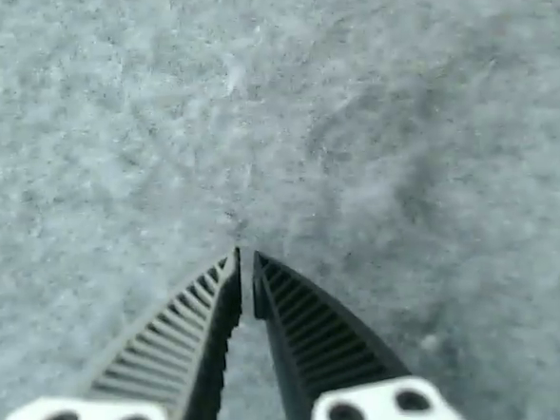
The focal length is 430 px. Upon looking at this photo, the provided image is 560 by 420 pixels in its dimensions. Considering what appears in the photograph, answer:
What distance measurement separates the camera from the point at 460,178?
0.476ft

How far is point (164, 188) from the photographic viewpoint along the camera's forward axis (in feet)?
0.498

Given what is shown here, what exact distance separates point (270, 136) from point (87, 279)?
0.263 feet

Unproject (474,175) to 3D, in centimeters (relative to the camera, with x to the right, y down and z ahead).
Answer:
(6.6, -1.2, 14.5)

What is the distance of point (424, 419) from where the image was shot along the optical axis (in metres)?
0.071

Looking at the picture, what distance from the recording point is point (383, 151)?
0.149 meters

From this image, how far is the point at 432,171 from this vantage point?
0.480 feet

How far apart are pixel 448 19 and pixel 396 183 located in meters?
0.065

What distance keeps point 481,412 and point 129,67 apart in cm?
16.8

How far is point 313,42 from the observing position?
0.159 m

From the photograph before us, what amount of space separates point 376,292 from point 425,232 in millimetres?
26

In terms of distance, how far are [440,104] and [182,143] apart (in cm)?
9.3

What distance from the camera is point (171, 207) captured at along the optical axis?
150 mm

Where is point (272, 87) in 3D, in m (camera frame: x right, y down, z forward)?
(-0.003, -0.045, 0.157)

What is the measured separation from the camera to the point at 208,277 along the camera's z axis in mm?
115

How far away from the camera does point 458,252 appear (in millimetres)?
139

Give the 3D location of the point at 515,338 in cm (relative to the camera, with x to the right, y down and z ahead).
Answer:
(7.4, 4.0, 13.3)

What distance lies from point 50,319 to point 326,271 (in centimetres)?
9.5
